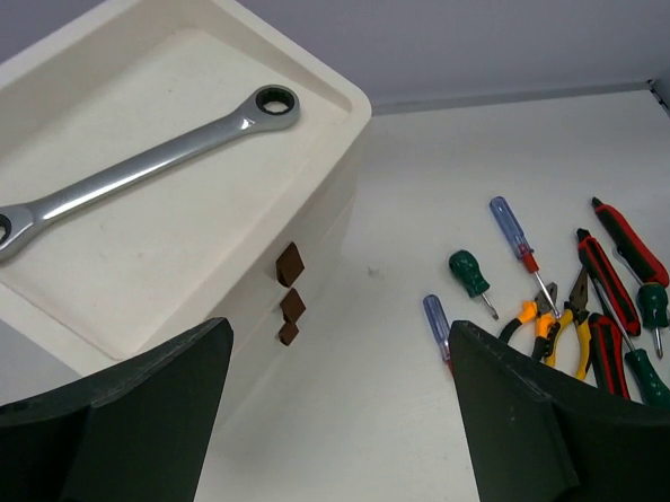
**Question:** If the silver ratchet wrench at pixel (272, 109) is handed over to where the green stubby screwdriver at pixel (465, 267) sits, which way does it travel in the image, right or left?
[A] right [B] left
**Answer:** [A] right

**Question:** With y measured upward from the image's bottom edge, which of the silver ratchet wrench at pixel (272, 109) or the green stubby screwdriver at pixel (465, 267) comes first when sorting by y ascending?
[A] the silver ratchet wrench [B] the green stubby screwdriver
**Answer:** [B] the green stubby screwdriver

**Question:** If this photo were turned upside down, which would then appear lower in it: the green stubby screwdriver at pixel (465, 267) or the silver ratchet wrench at pixel (272, 109)?
[A] the green stubby screwdriver [B] the silver ratchet wrench
**Answer:** [B] the silver ratchet wrench

**Question:** A mislabeled point sits on the green stubby screwdriver at pixel (465, 267) although it was supposed to mark the silver ratchet wrench at pixel (272, 109). Is the mistake an offset to the right or left?
[A] left [B] right
**Answer:** [B] right

